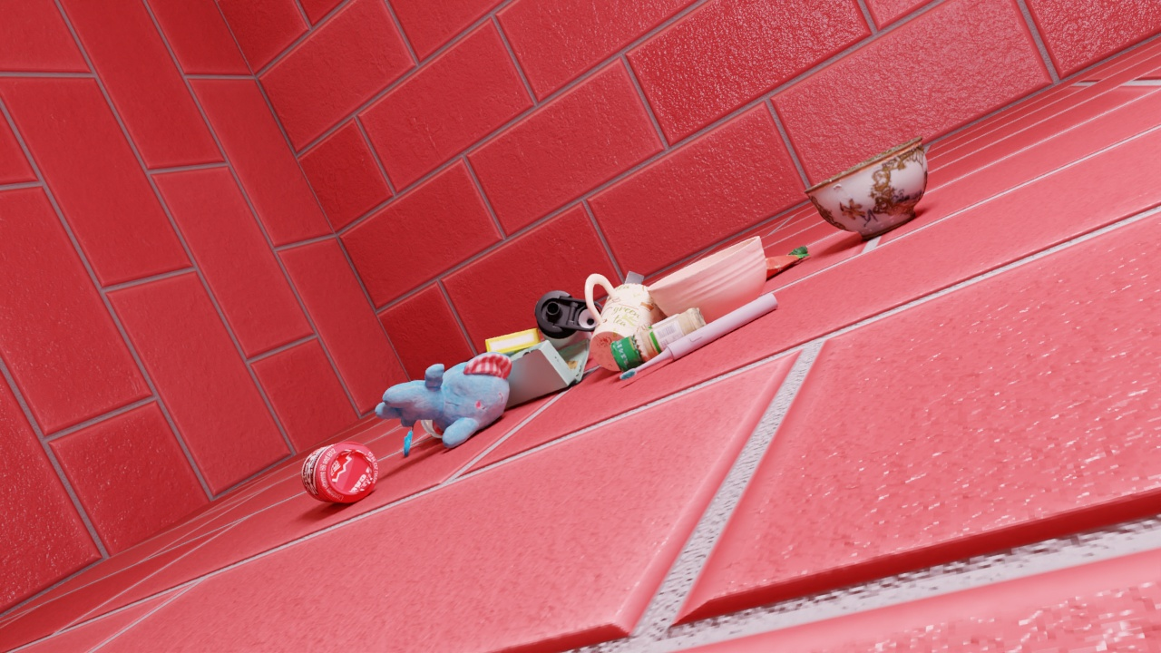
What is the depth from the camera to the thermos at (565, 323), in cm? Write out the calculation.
Opposite edges: (545, 293), (577, 342)
Physical span across the line of sight ≈ 8.5 cm
Span in the image = √((577 - 545)² + (342 - 293)²) = 59 px
Focal length ≈ 830 px
Distance = focal length × physical span / span in the image = 830 × 8.5 / 59 = 119.6 cm
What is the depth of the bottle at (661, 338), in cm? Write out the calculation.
Opposite edges: (614, 360), (703, 316)
Physical span across the line of sight ≈ 11.2 cm
Span in the image = √((703 - 614)² + (360 - 316)²) = 99 px
Distance = focal length × physical span / span in the image = 830 × 11.2 / 99 = 93.9 cm
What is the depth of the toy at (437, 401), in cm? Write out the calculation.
Opposite edges: (385, 419), (507, 356)
Physical span across the line of sight ≈ 18.0 cm
Span in the image = √((507 - 385)² + (419 - 356)²) = 137 px
Distance = focal length × physical span / span in the image = 830 × 18.0 / 137 = 109.1 cm
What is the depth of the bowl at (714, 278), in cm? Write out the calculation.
Opposite edges: (657, 307), (766, 256)
Physical span across the line of sight ≈ 14.4 cm
Span in the image = √((766 - 657)² + (307 - 256)²) = 120 px
Distance = focal length × physical span / span in the image = 830 × 14.4 / 120 = 99.6 cm
